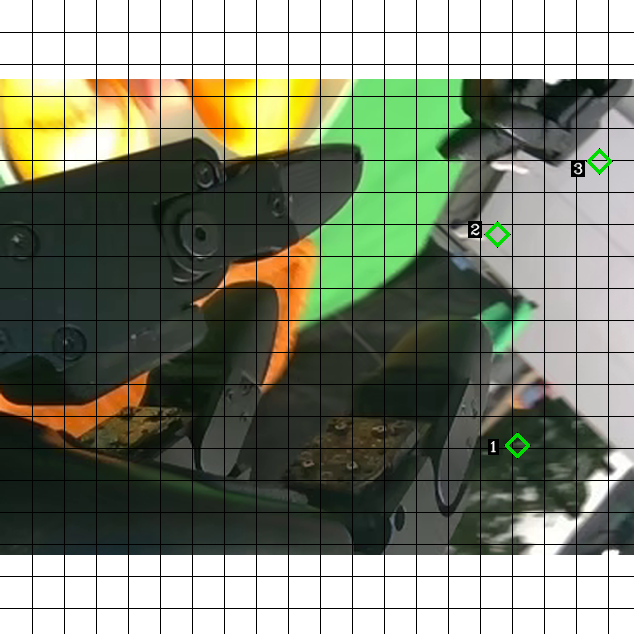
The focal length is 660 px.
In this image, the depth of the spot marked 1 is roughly four hundred thirty-two centimetres.
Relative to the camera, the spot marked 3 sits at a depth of two hundred thirty-seven centimetres.
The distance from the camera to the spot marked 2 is two hundred eighty-three centimetres.
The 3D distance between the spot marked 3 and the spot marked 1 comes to two hundred forty-four centimetres.
